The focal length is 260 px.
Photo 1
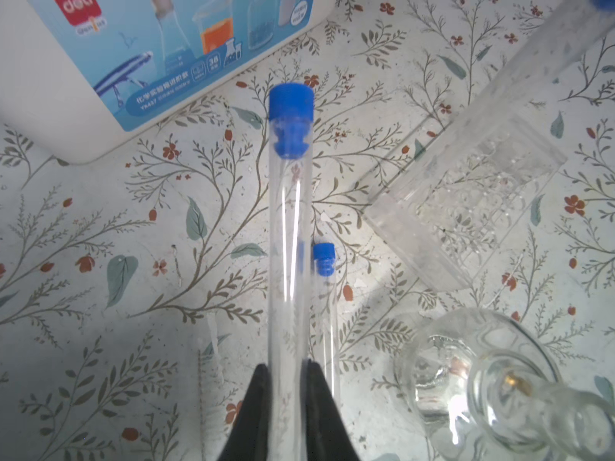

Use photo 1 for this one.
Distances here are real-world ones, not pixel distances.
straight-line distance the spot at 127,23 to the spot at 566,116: 37.2 centimetres
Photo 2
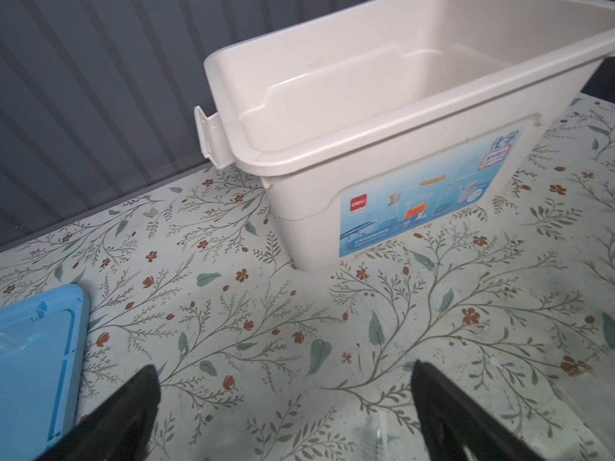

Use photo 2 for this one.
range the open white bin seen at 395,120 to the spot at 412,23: 28.4 centimetres
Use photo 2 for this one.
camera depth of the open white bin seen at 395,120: 16.6 centimetres
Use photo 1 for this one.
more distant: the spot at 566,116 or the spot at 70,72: The spot at 566,116
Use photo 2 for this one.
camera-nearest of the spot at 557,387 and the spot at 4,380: The spot at 557,387
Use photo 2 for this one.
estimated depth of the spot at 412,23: 35.8 centimetres
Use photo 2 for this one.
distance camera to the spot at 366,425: 21.7 centimetres
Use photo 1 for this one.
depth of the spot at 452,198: 22.5 centimetres
